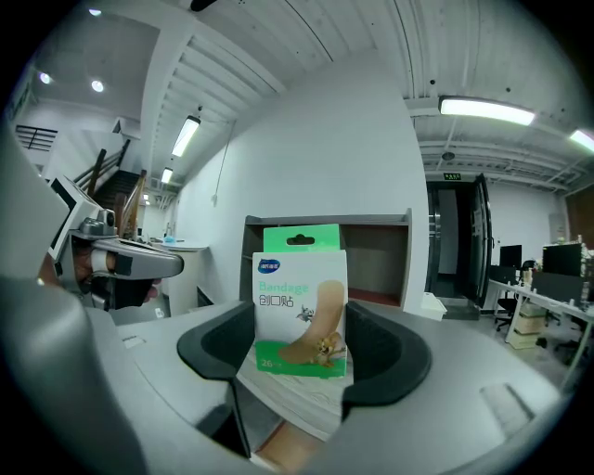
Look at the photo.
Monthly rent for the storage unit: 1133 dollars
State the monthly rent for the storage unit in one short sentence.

The monthly rent is 1133 dollars.

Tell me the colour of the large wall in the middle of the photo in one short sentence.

The wall is white.

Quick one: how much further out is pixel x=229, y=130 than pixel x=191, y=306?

About 0.583 meters.

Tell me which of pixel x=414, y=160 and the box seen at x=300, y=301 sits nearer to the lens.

The box seen at x=300, y=301 is nearer the lens.

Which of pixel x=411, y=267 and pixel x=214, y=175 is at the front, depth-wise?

Pixel x=411, y=267 is in front.

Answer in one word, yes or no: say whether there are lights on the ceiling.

Yes

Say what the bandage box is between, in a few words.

The dark gripper jaws.

